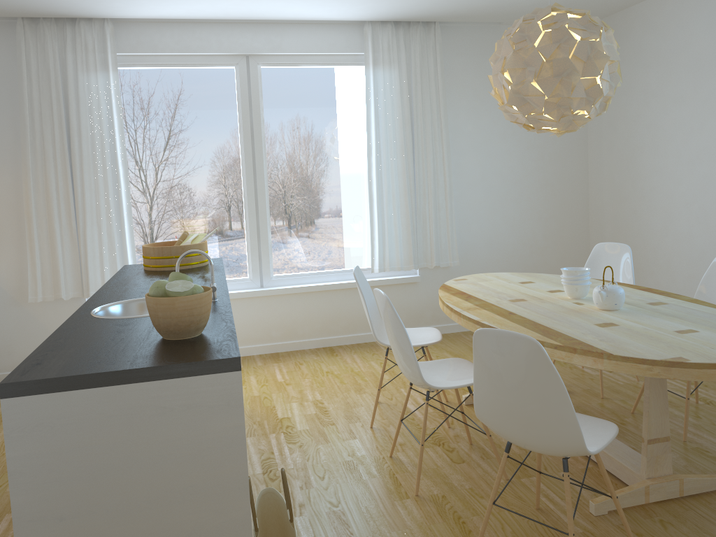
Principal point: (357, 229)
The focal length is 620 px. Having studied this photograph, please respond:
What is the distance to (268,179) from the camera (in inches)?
203

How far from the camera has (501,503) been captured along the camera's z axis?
266 cm

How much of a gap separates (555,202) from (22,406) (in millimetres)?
4968

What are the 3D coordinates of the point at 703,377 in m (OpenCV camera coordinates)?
(1.20, 0.51, 2.15)

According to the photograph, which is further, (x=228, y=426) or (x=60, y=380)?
(x=228, y=426)

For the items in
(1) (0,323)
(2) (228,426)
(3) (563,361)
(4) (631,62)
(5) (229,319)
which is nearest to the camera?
(2) (228,426)

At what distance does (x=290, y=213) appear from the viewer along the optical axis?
5233 mm

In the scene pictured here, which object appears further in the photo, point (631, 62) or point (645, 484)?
point (631, 62)

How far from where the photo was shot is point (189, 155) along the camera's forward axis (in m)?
5.01

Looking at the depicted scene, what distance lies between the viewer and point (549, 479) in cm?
284

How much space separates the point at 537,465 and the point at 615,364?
0.55 metres

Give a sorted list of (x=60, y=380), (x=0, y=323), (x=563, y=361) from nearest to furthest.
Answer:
(x=60, y=380)
(x=563, y=361)
(x=0, y=323)

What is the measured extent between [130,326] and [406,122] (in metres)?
3.54

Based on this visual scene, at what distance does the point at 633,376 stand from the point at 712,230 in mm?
1200

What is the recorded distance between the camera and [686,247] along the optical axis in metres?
4.64

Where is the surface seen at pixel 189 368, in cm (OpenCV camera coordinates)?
(-45, 38, 167)

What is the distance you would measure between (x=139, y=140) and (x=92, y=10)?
1009 millimetres

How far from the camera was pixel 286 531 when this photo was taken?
219cm

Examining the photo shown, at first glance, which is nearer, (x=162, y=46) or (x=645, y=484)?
(x=645, y=484)

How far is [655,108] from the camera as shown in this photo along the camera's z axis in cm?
485

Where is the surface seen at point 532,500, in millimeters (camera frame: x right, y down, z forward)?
(753, 1168, 2670)

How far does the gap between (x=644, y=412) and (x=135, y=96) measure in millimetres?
4153

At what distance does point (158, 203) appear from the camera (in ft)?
16.3
